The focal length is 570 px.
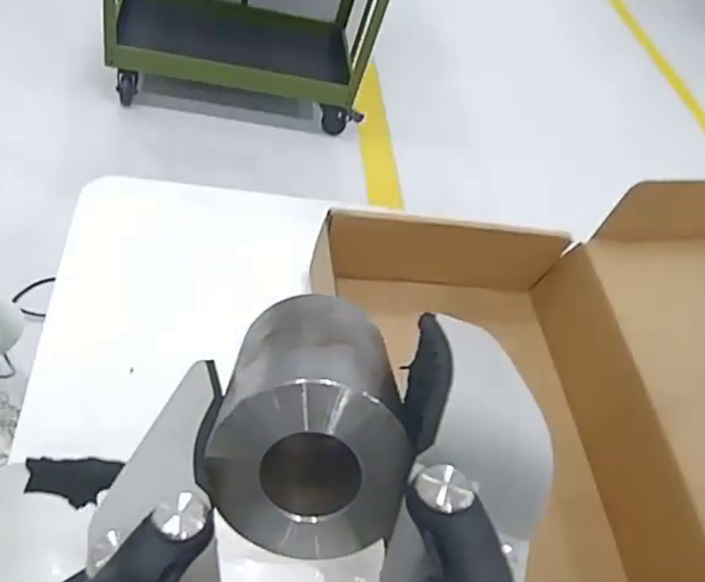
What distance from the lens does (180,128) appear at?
1479 mm

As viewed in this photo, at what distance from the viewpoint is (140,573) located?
0.074 m

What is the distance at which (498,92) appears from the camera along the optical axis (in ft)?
6.740

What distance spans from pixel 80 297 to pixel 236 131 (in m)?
1.202

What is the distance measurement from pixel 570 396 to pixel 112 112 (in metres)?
1.371

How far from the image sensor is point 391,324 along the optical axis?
18.32 inches

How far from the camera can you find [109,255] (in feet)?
1.468

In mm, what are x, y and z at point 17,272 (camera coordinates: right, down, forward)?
(-664, -41, 1070)

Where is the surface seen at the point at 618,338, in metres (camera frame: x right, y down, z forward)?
(0.192, 0.035, 0.429)

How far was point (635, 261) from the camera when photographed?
1.544 ft

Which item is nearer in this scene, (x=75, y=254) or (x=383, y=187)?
(x=75, y=254)

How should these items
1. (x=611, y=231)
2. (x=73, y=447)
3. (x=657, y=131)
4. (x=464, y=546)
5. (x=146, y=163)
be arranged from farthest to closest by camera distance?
(x=657, y=131) > (x=146, y=163) > (x=611, y=231) > (x=73, y=447) > (x=464, y=546)

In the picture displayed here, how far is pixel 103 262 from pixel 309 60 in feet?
4.190

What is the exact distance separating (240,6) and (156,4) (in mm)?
231

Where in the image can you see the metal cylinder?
(307,441)

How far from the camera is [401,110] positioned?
1.816m

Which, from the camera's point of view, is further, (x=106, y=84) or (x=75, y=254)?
(x=106, y=84)

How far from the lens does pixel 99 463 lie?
0.814 feet
